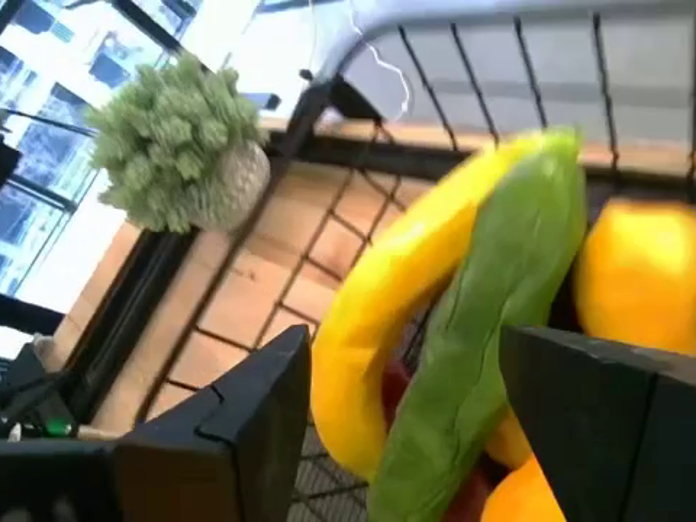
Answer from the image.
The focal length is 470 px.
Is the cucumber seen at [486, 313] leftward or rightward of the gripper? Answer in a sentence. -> For the cucumber seen at [486, 313], it's right.
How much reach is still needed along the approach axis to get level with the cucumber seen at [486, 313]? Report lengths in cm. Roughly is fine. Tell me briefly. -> The cucumber seen at [486, 313]: 4cm.
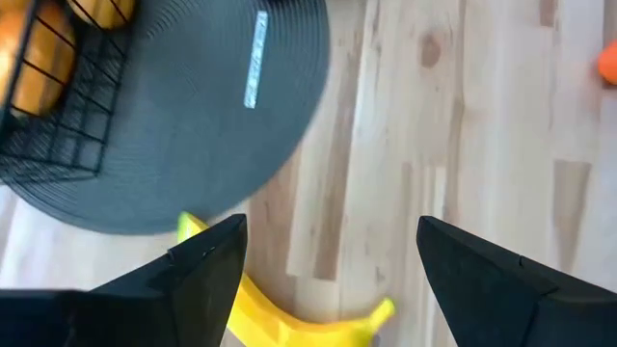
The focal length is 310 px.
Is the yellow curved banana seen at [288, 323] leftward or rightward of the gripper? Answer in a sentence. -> For the yellow curved banana seen at [288, 323], it's left.
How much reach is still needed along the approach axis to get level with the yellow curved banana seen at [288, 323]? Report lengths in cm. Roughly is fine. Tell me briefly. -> The yellow curved banana seen at [288, 323]: 10cm.
